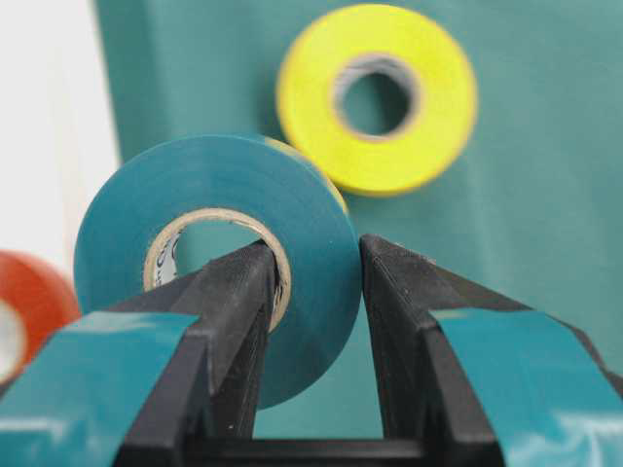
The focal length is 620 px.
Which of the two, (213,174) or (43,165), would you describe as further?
(43,165)

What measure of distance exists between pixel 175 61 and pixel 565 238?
0.585 ft

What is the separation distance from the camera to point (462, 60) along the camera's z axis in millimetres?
239

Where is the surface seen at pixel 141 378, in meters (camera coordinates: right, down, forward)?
(-0.019, 0.018, 0.075)

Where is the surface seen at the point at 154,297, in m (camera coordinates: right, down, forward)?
(-0.026, 0.012, 0.110)

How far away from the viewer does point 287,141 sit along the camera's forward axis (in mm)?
261

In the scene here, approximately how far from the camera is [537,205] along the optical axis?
25.1 cm

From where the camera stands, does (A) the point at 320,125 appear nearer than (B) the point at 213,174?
No

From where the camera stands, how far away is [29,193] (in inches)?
10.42

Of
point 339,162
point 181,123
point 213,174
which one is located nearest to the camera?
point 213,174

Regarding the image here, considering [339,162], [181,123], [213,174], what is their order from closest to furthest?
[213,174] < [339,162] < [181,123]

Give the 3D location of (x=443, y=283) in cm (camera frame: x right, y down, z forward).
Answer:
(2.5, 1.0, 11.1)

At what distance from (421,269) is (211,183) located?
0.168 ft

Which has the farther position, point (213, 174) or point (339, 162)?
point (339, 162)

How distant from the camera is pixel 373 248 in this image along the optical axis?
13.4 centimetres

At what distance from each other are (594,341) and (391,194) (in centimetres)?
9.9

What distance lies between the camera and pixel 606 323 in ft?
0.801

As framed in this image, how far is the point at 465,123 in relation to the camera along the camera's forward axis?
23.7cm

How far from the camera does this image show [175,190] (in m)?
0.138

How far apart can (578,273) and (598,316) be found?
1.8 cm

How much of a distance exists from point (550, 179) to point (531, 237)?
0.083 ft

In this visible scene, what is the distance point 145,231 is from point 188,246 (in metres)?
0.119

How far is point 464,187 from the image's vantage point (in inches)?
9.99
